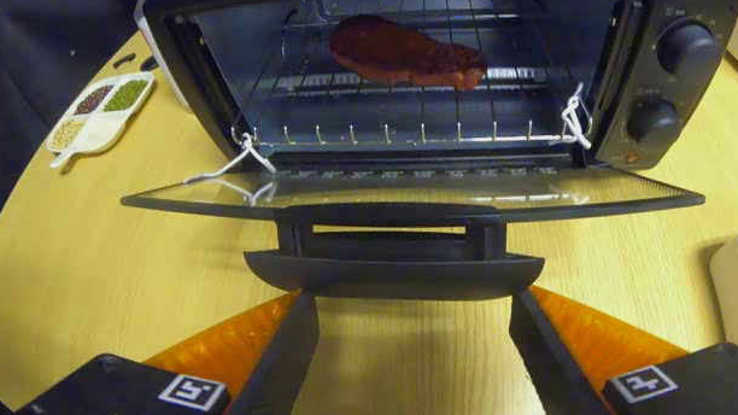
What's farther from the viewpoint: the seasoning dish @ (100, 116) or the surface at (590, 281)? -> It's the seasoning dish @ (100, 116).
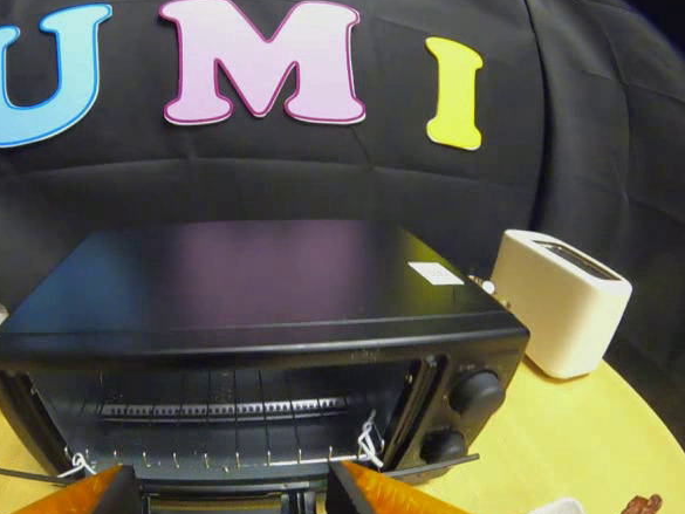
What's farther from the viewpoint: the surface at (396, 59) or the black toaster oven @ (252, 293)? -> It's the surface at (396, 59).
